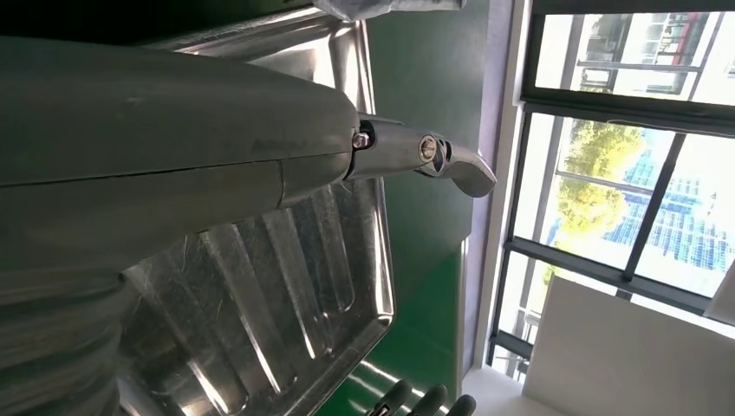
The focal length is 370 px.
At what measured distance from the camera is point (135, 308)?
21.1cm

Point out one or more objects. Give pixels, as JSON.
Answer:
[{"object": "ribbed tray", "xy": [295, 276]}]
